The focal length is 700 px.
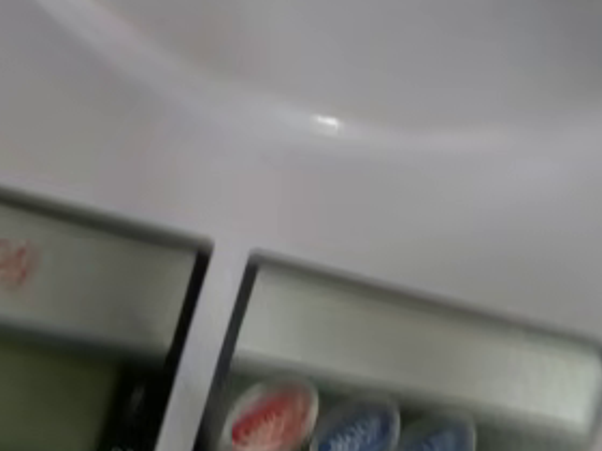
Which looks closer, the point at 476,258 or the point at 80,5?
the point at 80,5

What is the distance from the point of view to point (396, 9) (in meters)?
0.09

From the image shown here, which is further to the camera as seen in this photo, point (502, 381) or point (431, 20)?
point (502, 381)

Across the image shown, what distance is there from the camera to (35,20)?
86 millimetres

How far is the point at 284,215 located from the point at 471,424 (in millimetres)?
47

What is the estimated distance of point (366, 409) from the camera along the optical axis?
0.11m

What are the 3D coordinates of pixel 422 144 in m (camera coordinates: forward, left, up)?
(0.097, -0.016, 0.011)

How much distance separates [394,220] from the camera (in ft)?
0.34

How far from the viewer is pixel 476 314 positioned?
11.2 cm

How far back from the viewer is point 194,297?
0.316 feet

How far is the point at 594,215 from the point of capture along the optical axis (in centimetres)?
11.8

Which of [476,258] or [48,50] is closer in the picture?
[48,50]

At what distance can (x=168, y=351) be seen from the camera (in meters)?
0.10

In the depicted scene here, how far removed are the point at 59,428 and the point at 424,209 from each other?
2.42 inches

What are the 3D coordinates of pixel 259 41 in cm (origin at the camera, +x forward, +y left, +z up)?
(8.5, 0.5, 2.2)

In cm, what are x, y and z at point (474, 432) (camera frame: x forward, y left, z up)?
(11.4, -2.8, -3.4)

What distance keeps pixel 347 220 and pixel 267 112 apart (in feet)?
0.07

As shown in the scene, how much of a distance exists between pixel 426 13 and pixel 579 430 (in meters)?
0.07

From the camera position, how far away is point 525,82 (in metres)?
0.10

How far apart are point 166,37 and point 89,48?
1.2cm
